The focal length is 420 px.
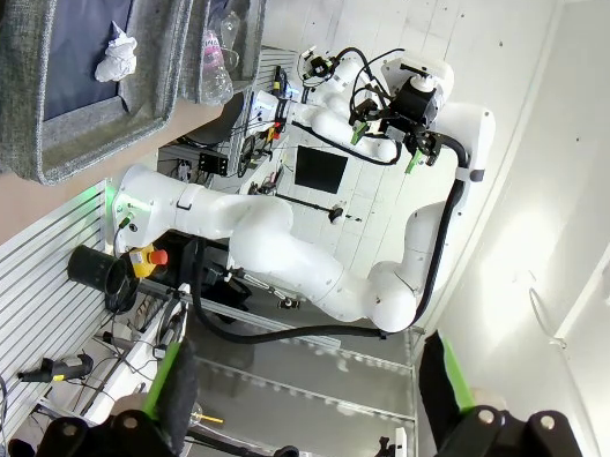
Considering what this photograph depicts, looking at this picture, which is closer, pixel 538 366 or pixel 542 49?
pixel 538 366

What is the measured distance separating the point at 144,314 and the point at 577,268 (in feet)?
7.08

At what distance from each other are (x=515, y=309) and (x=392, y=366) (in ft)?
4.71

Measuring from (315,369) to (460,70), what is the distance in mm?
2736

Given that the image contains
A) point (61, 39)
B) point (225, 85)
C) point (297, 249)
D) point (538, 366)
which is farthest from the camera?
point (538, 366)

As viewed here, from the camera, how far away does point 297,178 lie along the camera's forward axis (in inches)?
120.15

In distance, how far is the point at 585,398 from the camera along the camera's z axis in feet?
5.10

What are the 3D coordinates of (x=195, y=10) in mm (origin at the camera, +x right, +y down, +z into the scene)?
(-161, -331, 561)

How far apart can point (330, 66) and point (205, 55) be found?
4.011 ft

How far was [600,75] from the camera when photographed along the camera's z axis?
2050 mm

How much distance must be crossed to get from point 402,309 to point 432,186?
2938 millimetres

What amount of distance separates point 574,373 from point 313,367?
215.1 cm

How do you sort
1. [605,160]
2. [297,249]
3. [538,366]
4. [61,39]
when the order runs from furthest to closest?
1. [538,366]
2. [605,160]
3. [297,249]
4. [61,39]

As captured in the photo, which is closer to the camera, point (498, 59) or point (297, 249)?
point (297, 249)

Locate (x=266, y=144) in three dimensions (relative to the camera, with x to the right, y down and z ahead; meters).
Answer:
(-0.214, -0.469, 2.306)

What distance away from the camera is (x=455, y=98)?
3.21 metres

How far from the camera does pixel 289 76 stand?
7.986ft

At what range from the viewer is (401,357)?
12.462ft

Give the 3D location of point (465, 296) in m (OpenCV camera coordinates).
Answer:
(1.474, 0.611, 3.632)

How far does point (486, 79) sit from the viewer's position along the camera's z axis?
121.55 inches

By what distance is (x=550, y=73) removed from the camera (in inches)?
110.33

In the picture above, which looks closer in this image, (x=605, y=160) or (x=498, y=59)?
(x=605, y=160)

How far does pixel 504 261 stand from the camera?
2.98 meters
